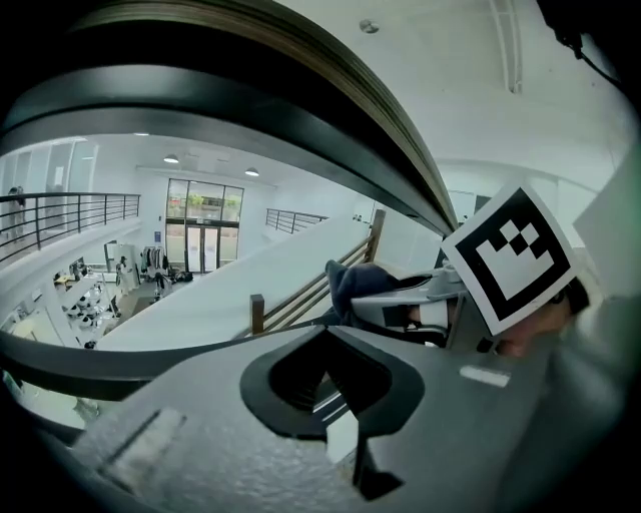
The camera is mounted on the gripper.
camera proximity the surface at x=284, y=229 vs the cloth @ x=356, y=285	the cloth @ x=356, y=285
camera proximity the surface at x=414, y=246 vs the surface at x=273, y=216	the surface at x=414, y=246
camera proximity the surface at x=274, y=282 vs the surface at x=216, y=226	the surface at x=274, y=282
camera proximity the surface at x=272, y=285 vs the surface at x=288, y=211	the surface at x=272, y=285
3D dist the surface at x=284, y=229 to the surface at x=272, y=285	419 cm
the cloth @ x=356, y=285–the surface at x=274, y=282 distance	172 cm
